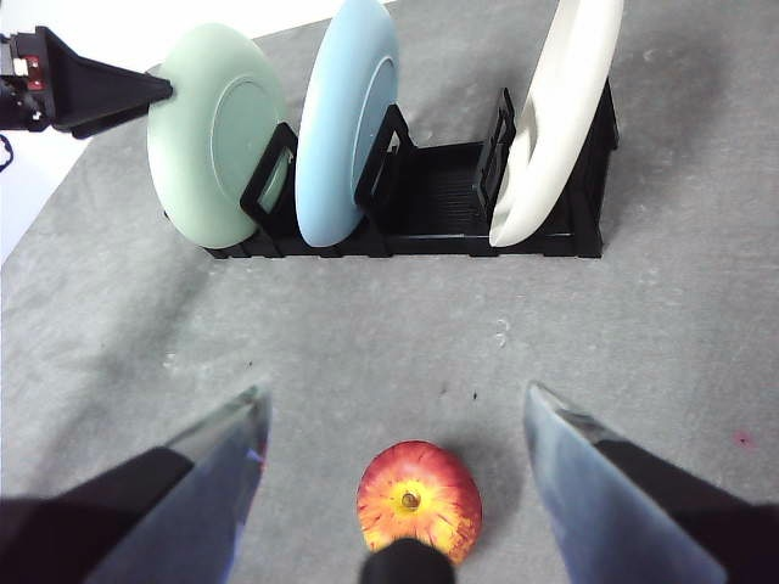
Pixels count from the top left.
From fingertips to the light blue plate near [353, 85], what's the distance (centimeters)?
It measures 28.1 centimeters.

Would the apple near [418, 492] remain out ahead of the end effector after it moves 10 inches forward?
no

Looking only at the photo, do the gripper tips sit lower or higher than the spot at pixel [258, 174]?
The gripper tips are lower in the photo.

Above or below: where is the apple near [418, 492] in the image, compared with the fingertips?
In the image, the apple near [418, 492] is below the fingertips.

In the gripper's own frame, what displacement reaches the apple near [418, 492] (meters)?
In the end effector's own frame, reaching the apple near [418, 492] takes a move of 0.011 meters right, 0.143 meters down and 0.129 meters forward.

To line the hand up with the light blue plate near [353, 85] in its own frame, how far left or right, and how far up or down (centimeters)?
The gripper should go 2.9 centimeters left and 6.7 centimeters up.

